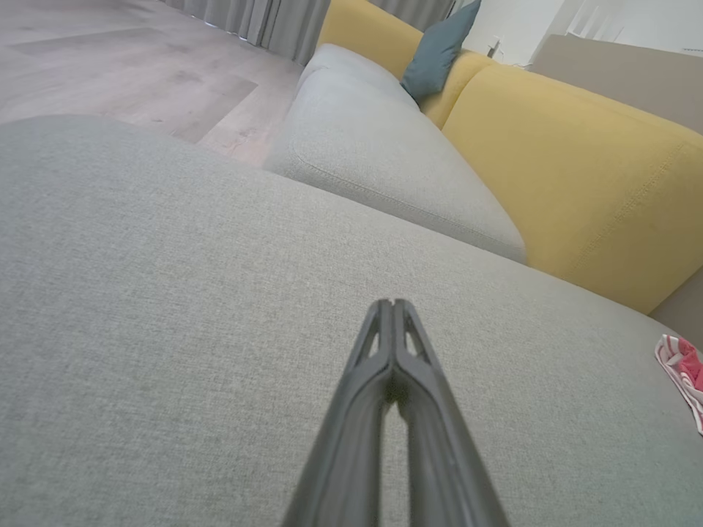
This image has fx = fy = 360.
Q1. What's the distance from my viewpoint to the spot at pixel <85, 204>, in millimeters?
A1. Estimated at 272 millimeters.

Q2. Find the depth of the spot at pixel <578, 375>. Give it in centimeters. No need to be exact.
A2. Roughly 31 centimeters.

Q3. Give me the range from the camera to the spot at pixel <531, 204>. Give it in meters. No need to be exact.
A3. Roughly 0.85 meters from the viewpoint.

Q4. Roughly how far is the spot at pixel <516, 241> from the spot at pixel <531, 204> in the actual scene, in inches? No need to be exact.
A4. Approximately 7 inches.

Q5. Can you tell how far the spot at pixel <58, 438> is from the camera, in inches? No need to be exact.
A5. The spot at pixel <58, 438> sits about 6 inches away.

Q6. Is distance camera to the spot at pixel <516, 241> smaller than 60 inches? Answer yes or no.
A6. Yes

